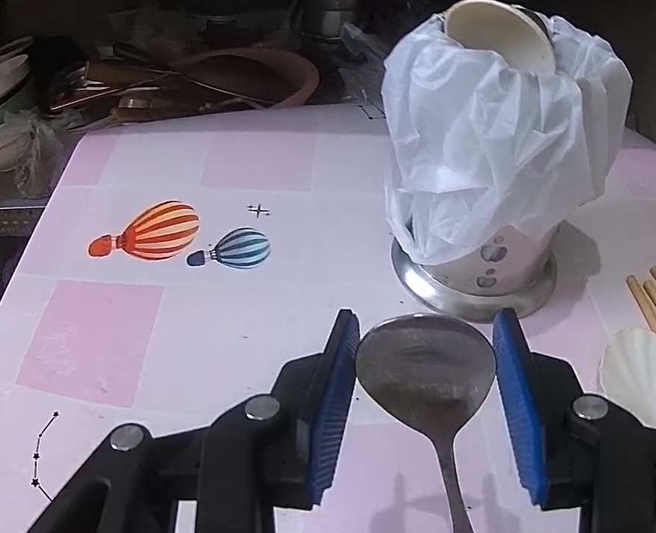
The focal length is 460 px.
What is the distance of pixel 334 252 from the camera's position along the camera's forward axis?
0.332 m

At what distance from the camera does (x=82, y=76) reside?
55.9cm

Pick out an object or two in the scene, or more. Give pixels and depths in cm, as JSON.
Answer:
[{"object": "metal spoon", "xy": [425, 378], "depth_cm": 11.7}, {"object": "cream spoon bowl", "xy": [645, 377], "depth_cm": 23.6}, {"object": "steel utensil holder", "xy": [478, 258], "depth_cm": 25.8}, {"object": "white plastic bag", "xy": [500, 138], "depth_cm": 18.1}]

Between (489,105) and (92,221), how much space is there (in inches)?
12.87

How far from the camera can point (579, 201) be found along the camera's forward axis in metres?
0.209

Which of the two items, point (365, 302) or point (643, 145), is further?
point (643, 145)

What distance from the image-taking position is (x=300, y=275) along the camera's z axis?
0.319 meters

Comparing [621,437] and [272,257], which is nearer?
[621,437]

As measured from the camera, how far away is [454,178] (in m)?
0.219

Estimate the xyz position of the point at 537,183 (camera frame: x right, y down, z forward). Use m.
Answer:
(0.094, -0.037, 0.191)

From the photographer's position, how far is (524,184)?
192mm

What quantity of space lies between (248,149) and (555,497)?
0.392 m

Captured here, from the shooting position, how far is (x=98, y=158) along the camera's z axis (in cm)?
40.3

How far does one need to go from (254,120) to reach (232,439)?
406 mm

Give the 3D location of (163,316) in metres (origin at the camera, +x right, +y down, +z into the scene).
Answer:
(-0.112, 0.035, 0.297)

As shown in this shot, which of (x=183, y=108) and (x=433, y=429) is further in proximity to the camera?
(x=183, y=108)

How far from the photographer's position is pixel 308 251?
0.334 meters

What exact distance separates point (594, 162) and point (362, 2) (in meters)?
0.654
